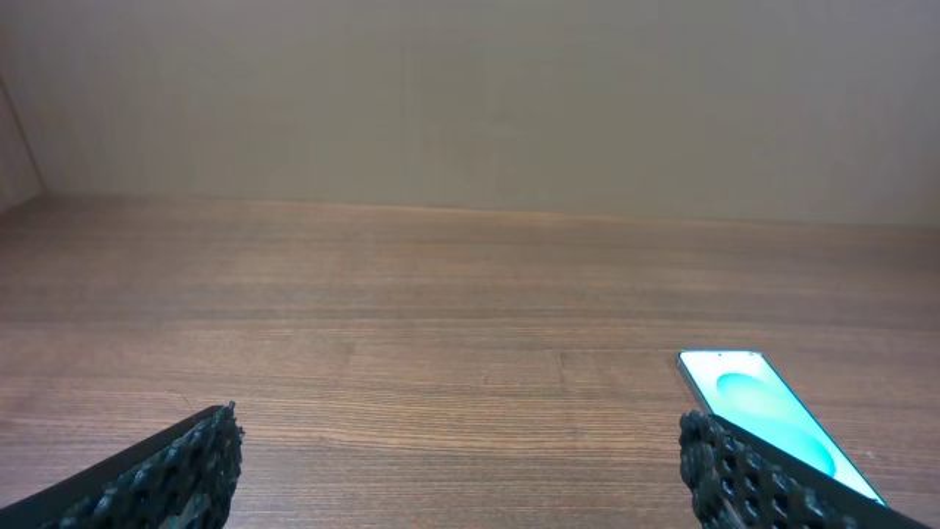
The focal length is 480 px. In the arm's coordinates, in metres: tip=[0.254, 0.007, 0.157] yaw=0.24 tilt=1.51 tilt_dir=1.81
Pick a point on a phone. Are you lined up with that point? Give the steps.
Phone: at (742, 391)
Where the gripper would land, going straight down: below the image
Error right in the image ≈ 0.203 m
Error up in the image ≈ 0.188 m
Image right, in the arm's axes = (cos(yaw), sin(yaw)) = (cos(0.24), sin(0.24)) = (0.971, 0.238)
Image up, in the arm's axes = (-sin(yaw), cos(yaw)) = (-0.238, 0.971)
Move = error right × image right + error up × image up = 0.203 × (0.971, 0.238) + 0.188 × (-0.238, 0.971) = (0.152, 0.231) m
Goal = tip + move = (0.254, 0.007) + (0.152, 0.231) = (0.406, 0.238) m
Length of the move = √(0.152² + 0.231²) = 0.277 m
Lined up (within 0.02 m)? 0.277 ≥ 0.02, so no
